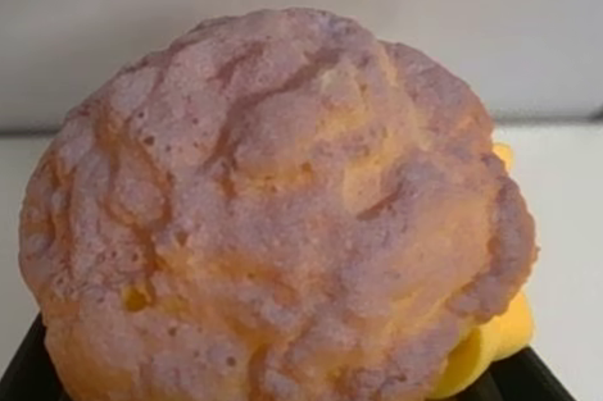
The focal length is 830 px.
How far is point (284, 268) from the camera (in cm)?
9.1
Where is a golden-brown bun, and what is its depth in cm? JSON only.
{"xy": [280, 227], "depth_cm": 9.2}
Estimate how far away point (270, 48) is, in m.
0.101
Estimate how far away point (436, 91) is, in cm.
10.4
